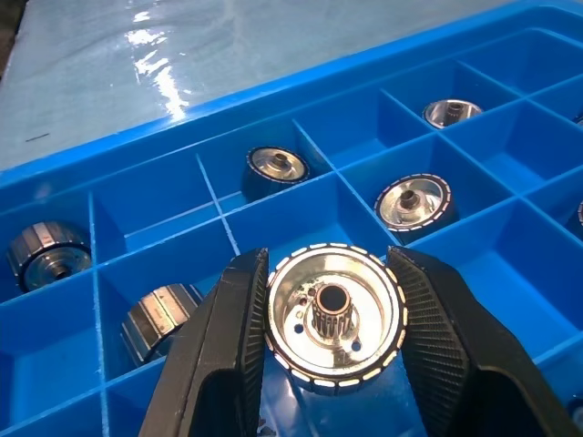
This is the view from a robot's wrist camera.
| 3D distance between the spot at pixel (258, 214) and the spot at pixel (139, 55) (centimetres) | 31.9 |
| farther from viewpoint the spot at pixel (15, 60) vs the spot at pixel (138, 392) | spot at pixel (15, 60) |
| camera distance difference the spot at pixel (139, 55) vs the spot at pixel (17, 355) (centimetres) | 22.8 |
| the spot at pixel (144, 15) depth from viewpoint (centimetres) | 45.8 |
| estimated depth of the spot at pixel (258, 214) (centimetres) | 16.5 |
